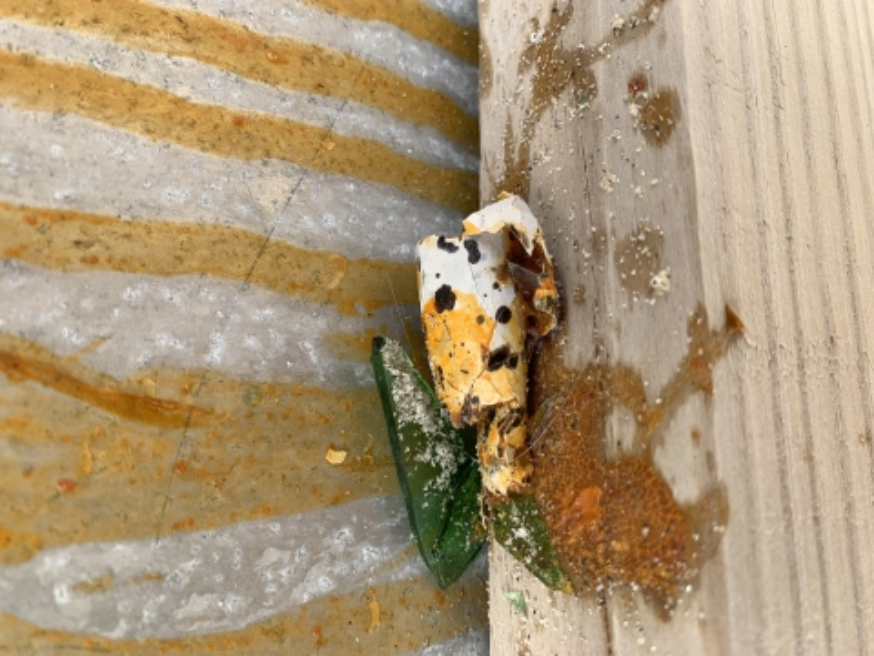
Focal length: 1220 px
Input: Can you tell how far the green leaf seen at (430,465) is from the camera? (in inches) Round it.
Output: 7 inches
